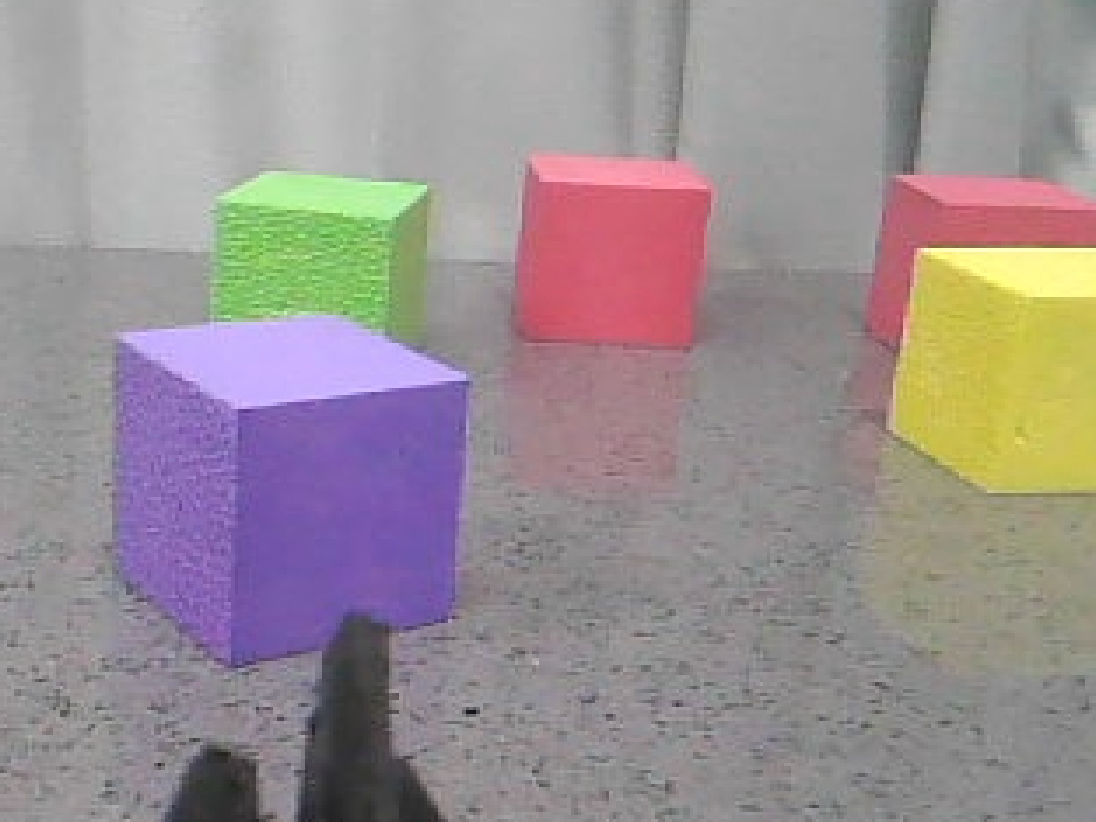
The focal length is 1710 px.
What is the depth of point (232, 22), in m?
0.728
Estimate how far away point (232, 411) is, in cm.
35.1
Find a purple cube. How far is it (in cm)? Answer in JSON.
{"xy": [288, 452], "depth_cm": 36.0}
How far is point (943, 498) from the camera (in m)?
0.496
